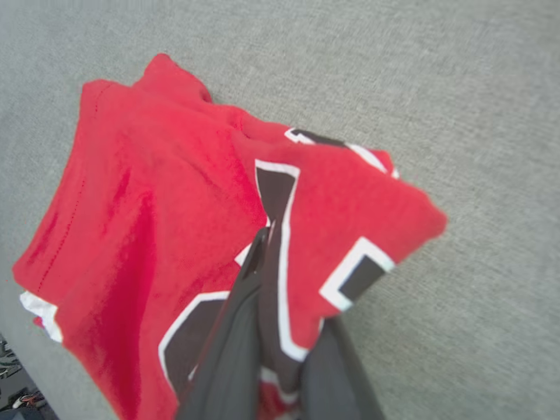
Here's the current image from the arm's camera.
1. Which of these two is further from the camera: the surface at (24, 58), the surface at (550, 234)?
a. the surface at (24, 58) b. the surface at (550, 234)
a
2. What's the depth to the surface at (550, 53)?
a. 5 inches b. 3 inches c. 1 inch
a
3. Report the point-to-point distance between the surface at (515, 293) and the surface at (550, 53).
a. 13 inches b. 3 inches c. 8 inches d. 5 inches
d
4. The surface at (515, 293) or the surface at (522, 20), which one's closer?
a. the surface at (515, 293) b. the surface at (522, 20)
a
5. Depth to the surface at (164, 175), please.
a. 9 inches b. 4 inches c. 2 inches d. 6 inches
d
6. From the camera, how far is the surface at (536, 104)?
a. 9 inches b. 5 inches
b
